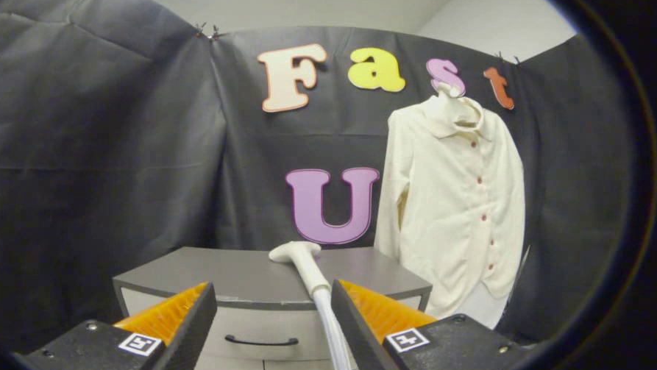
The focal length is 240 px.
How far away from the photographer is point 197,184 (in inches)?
24.32

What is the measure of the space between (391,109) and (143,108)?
2.702 feet

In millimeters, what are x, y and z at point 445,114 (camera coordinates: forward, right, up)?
(516, 293, 190)

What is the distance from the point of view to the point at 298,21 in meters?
0.991

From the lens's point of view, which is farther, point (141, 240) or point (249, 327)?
point (141, 240)

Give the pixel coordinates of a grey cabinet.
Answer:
(215, 274)

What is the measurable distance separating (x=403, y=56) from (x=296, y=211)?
88.4 cm

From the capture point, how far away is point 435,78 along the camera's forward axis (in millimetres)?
897

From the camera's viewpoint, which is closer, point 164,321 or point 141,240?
point 164,321

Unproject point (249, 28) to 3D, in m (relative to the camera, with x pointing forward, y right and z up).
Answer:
(0.900, -0.339, 0.892)

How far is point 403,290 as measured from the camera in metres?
0.315

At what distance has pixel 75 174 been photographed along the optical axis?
0.283 m

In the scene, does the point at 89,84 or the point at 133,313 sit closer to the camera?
the point at 133,313

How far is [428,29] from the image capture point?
183.8cm

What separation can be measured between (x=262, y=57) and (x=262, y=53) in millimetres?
32

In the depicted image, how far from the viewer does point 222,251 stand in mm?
544

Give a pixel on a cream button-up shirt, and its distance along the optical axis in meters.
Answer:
[457,196], 0.496 meters

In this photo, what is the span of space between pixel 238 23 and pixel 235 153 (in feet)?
2.868

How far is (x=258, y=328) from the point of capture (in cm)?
28.0

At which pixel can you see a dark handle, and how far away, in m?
(254, 341), 0.277 m
